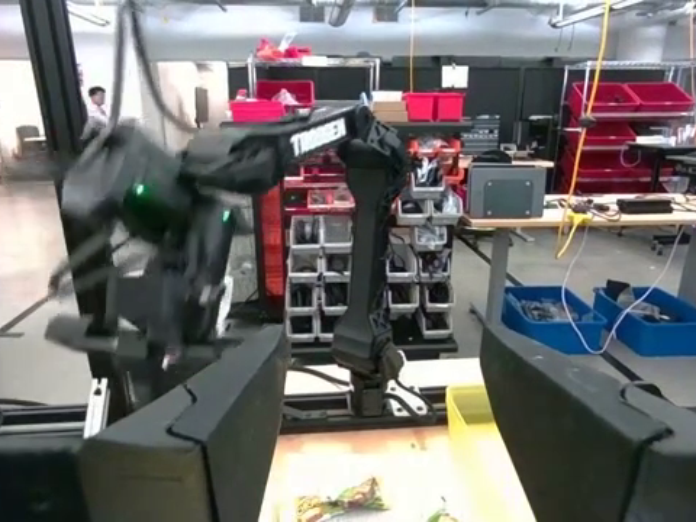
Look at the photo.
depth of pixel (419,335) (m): 2.49
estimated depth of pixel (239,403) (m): 0.07
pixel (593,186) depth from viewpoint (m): 4.88
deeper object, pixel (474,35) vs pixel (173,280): pixel (474,35)
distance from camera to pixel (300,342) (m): 2.46
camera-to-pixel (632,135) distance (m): 4.91
